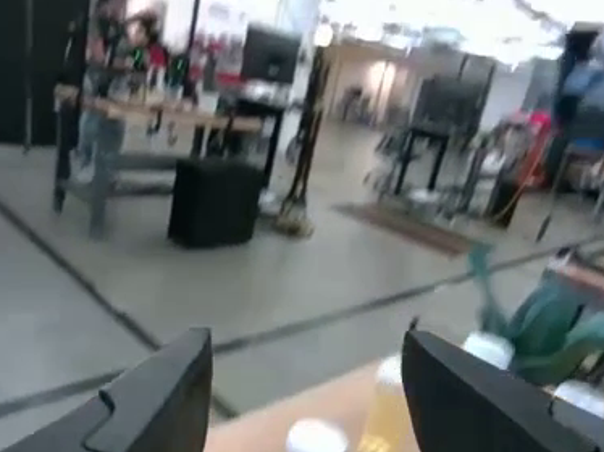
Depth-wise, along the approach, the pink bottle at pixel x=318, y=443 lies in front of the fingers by 9.8 cm.
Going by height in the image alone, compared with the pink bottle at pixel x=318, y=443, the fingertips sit higher.
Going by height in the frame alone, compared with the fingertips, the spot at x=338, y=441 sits lower.
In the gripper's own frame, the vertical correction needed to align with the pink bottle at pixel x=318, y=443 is 10.1 cm down.
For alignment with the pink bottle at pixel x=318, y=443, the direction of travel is right.
